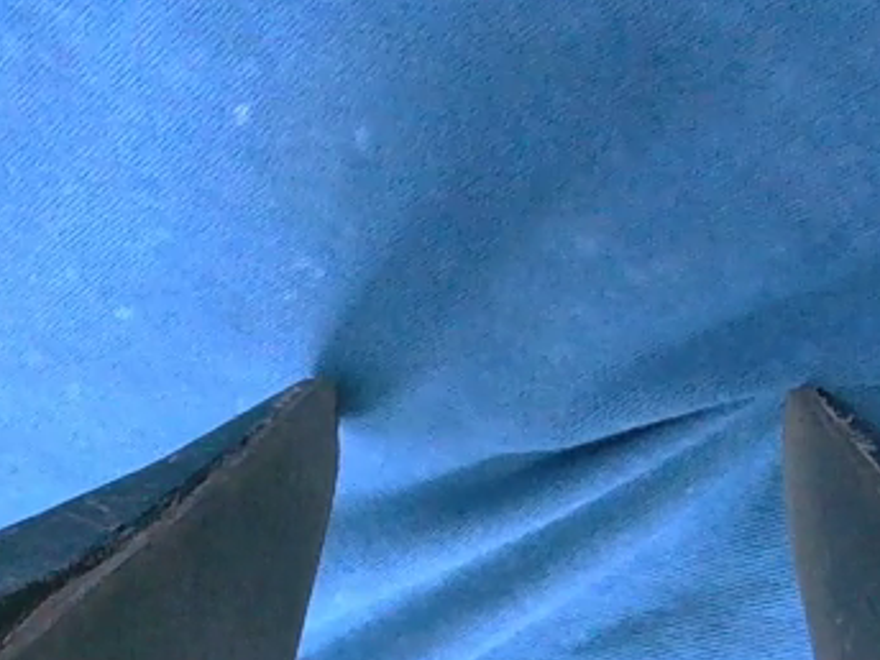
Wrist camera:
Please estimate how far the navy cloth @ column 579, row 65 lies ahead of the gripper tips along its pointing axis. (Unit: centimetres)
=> 1.8
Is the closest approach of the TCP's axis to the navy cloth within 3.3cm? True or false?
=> false
